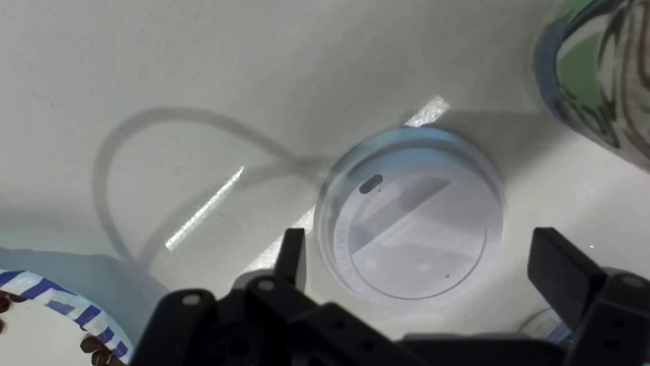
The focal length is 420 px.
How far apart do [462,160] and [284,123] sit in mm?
82

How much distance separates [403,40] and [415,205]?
74 mm

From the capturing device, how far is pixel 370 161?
0.188m

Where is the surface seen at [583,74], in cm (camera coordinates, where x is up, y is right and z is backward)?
(3.5, 8.2, -13.0)

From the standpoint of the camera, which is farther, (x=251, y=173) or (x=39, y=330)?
(x=39, y=330)

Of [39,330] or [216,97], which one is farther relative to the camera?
[39,330]

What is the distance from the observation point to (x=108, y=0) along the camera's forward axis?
16.6 cm

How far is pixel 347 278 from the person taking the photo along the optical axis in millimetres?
209

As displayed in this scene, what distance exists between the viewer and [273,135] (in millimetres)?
184

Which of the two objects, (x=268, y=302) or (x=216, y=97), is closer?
(x=268, y=302)

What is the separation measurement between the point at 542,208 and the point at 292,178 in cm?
12.1

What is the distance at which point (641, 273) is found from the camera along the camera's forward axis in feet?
0.696

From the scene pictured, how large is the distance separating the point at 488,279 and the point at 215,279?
0.453 ft

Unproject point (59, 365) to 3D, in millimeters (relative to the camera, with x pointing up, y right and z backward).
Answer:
(-94, -136, -219)

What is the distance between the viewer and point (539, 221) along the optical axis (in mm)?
201

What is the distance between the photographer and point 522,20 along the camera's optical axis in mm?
171

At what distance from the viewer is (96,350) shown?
0.708 ft

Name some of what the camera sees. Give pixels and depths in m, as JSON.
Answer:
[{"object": "lid", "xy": [413, 226], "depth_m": 0.200}, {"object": "patterned bowl", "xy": [36, 289], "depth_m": 0.165}, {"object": "paper cup", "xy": [630, 88], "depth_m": 0.106}, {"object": "counter", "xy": [230, 48], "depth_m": 0.172}]
